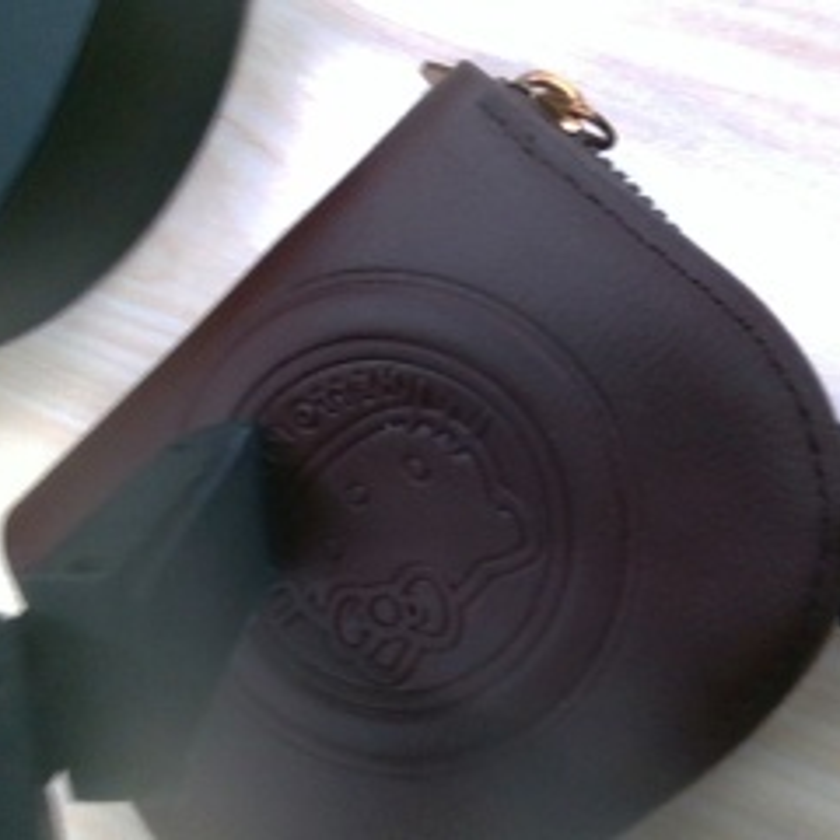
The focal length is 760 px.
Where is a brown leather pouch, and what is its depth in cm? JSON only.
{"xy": [530, 397], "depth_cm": 8.8}
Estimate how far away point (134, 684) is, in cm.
6.1
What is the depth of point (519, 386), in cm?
8.8
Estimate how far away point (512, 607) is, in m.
0.09
